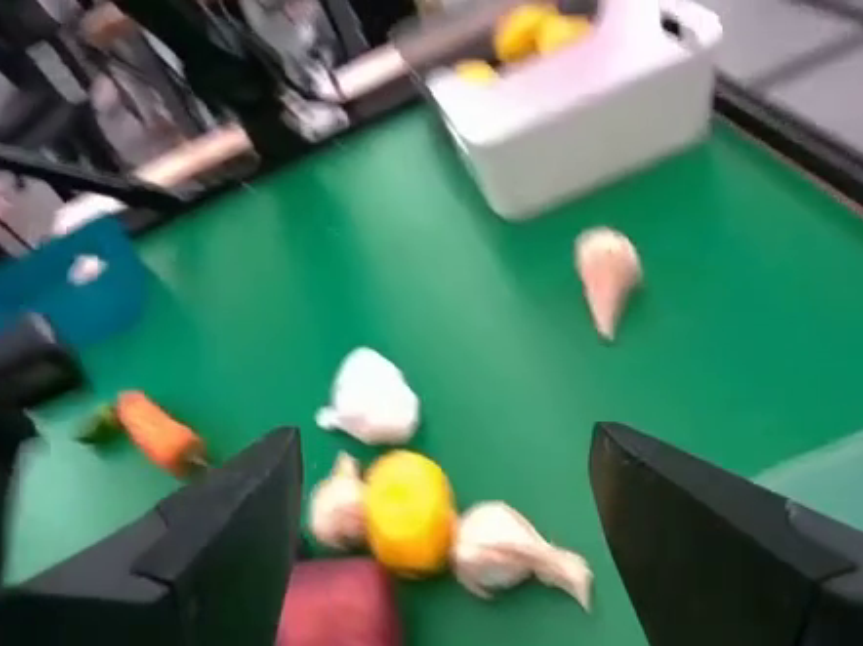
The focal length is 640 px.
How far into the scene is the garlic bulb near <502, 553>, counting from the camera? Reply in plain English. 12 inches from the camera.
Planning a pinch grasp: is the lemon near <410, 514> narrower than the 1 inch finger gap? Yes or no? no
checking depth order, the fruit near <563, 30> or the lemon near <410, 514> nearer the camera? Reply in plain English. The lemon, by the look of it.
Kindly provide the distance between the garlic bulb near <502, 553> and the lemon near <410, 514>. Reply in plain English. approx 2 inches
